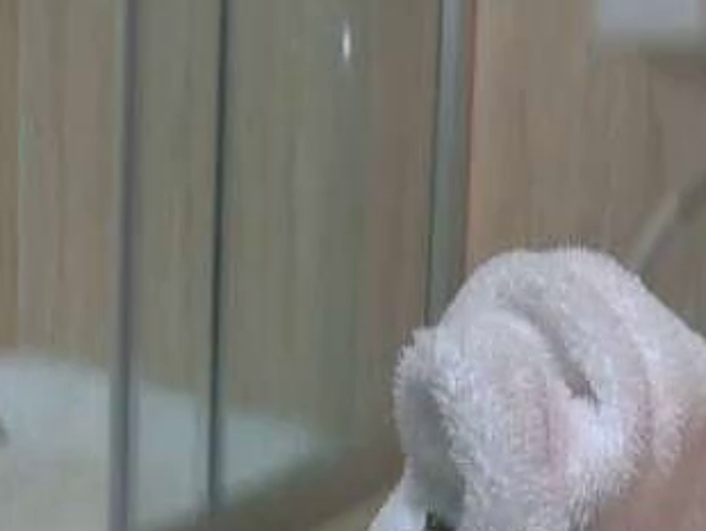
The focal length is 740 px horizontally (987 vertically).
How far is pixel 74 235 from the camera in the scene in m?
1.205

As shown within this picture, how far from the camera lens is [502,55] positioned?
87.5 cm

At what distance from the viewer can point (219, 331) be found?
0.588m

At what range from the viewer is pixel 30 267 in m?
1.246

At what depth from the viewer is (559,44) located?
0.830 metres

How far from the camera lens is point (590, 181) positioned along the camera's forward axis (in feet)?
2.654

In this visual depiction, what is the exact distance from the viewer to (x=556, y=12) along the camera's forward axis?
831 millimetres

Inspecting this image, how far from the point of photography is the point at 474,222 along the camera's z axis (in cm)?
89.8

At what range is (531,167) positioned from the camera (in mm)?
854
